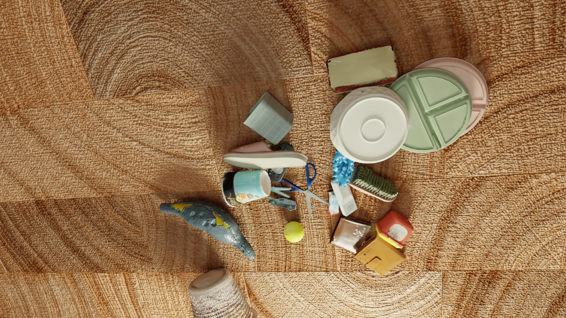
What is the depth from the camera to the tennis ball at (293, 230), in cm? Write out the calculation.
Opposite edges: (294, 221), (294, 242)
True size across the line of sight ≈ 6.9 cm
Size in the image = 242 - 221 = 21 px
Focal length ≈ 410 px
Depth = focal length · true size / size in the image = 410 · 6.9 / 21 = 134.7 cm
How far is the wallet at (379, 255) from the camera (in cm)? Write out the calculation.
Opposite edges: (365, 244), (394, 267)
True size across the line of sight ≈ 11.5 cm
Size in the image = √((394 - 365)² + (267 - 244)²) = 37 px
Depth = focal length · true size / size in the image = 410 · 11.5 / 37 = 127.4 cm
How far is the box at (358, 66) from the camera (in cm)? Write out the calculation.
Opposite edges: (328, 76), (396, 62)
True size across the line of sight ≈ 17.1 cm
Size in the image = √((396 - 328)² + (76 - 62)²) = 69 px
Depth = focal length · true size / size in the image = 410 · 17.1 / 69 = 101.6 cm
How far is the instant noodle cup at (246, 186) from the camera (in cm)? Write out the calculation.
Opposite edges: (221, 188), (271, 188)
True size across the line of sight ≈ 14.6 cm
Size in the image = 271 - 221 = 50 px
Depth = focal length · true size / size in the image = 410 · 14.6 / 50 = 119.7 cm
